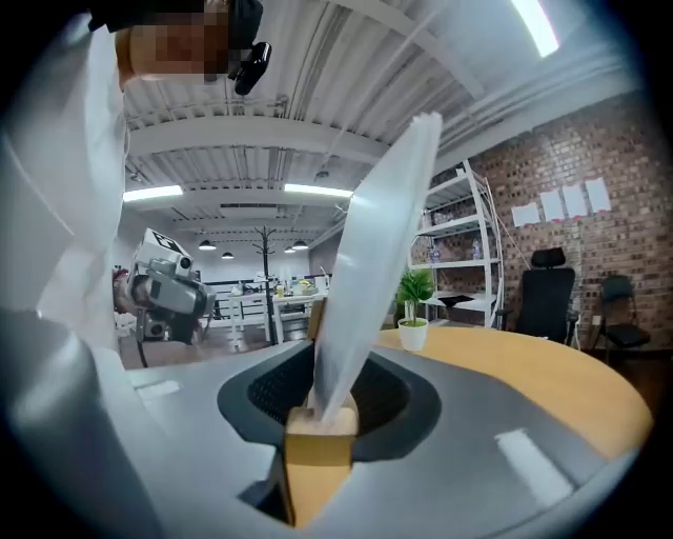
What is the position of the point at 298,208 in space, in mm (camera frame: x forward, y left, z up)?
(4216, 1047, 1529)

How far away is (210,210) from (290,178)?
2698 mm

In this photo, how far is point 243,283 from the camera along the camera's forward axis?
266.9 centimetres

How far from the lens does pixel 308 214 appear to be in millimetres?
4587

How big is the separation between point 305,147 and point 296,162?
0.860 m

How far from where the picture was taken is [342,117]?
1676 millimetres

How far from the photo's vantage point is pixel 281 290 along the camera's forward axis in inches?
72.44

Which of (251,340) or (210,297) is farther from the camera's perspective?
(251,340)

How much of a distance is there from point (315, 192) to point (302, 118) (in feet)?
3.861

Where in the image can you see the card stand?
(374, 274)

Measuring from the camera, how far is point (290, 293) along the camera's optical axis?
1.998m

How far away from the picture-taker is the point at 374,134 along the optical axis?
2001mm

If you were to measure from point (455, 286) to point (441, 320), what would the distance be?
543 mm

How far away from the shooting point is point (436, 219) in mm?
2173

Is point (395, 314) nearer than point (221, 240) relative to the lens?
Yes

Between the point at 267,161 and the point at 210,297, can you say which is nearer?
the point at 210,297

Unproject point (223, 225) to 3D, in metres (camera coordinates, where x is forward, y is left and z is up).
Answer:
(4.319, 3.535, 1.200)

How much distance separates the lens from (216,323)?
2838 mm
